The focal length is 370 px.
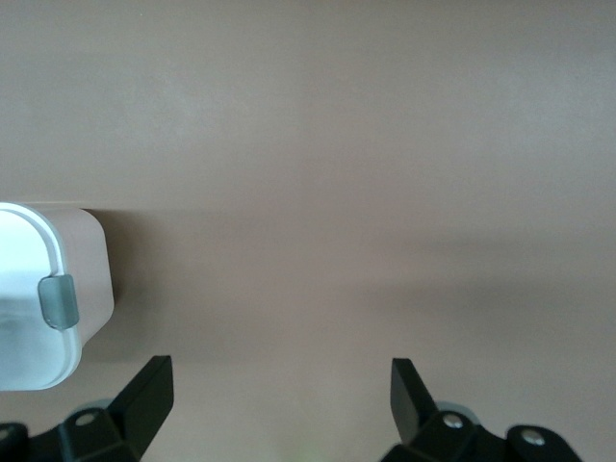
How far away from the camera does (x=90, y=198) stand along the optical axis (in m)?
0.569

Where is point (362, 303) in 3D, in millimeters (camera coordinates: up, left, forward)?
(-113, -82, 590)

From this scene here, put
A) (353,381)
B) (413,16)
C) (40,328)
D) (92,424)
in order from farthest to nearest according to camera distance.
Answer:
(353,381) → (413,16) → (40,328) → (92,424)

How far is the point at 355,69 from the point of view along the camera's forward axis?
519 millimetres

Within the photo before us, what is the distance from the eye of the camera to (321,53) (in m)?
0.516

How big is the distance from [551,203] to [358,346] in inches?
14.41

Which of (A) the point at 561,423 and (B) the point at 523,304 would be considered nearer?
(B) the point at 523,304

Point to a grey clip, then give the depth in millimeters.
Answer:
(57, 301), 438 millimeters

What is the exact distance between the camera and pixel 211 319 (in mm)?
604

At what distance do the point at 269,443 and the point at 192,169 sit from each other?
48.5 centimetres

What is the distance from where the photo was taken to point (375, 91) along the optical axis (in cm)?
52.5

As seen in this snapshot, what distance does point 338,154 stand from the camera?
54.4cm

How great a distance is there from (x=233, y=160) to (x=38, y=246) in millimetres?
267

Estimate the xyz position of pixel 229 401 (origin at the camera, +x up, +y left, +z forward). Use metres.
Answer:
(-0.291, 0.139, 0.636)

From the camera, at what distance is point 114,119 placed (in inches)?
21.42

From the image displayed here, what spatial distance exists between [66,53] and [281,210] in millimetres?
379

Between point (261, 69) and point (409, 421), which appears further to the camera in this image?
point (261, 69)

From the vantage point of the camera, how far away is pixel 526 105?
0.522 metres
